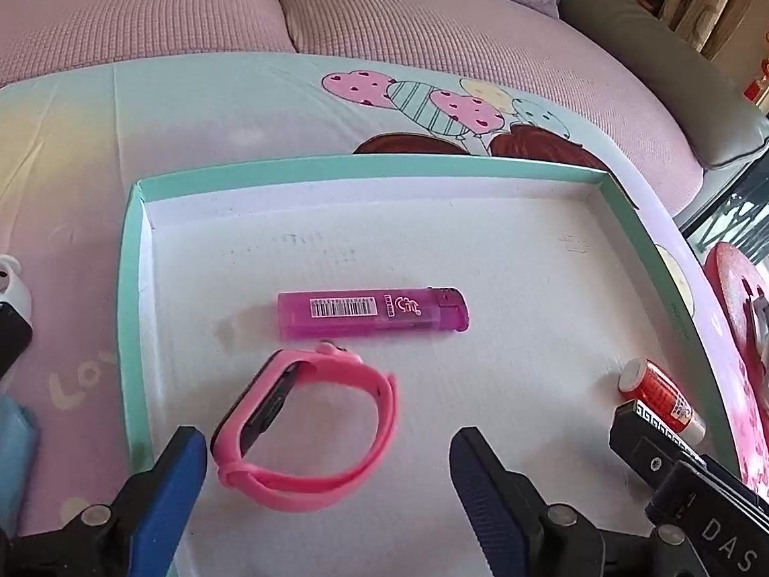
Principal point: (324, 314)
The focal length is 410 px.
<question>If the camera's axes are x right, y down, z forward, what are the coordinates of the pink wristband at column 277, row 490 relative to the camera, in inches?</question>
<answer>[-0.6, 2.1, 4.9]</answer>
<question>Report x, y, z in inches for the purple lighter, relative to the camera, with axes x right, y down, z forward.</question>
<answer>[0.6, -0.2, 6.4]</answer>
